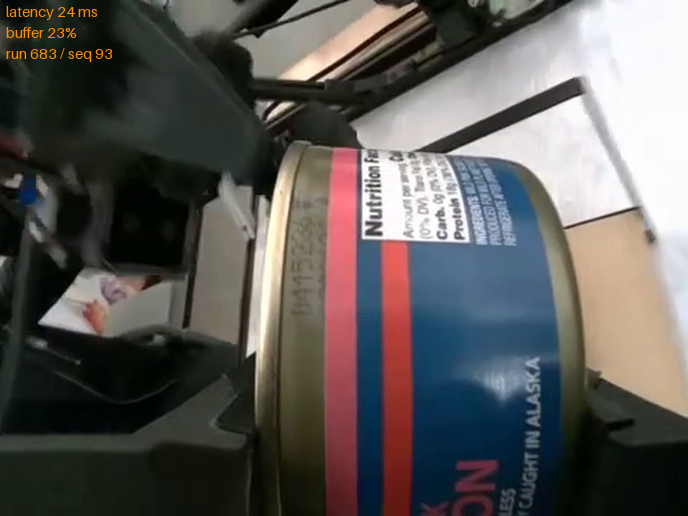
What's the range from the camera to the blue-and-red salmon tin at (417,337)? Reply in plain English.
Looks like 5.9 cm.
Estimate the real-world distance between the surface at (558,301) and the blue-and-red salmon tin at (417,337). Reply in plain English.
Roughly 2.1 cm.
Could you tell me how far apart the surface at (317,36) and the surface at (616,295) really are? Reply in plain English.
Best guess: 61.9 cm.
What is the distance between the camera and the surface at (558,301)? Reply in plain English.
It's roughly 6.3 cm from the lens.
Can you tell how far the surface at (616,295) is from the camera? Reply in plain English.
That's 29.7 cm.
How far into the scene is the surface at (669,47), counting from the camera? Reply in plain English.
Close to 36.7 cm.
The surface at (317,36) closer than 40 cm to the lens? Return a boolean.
False
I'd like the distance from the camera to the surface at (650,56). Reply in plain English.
About 37.6 cm from the camera.
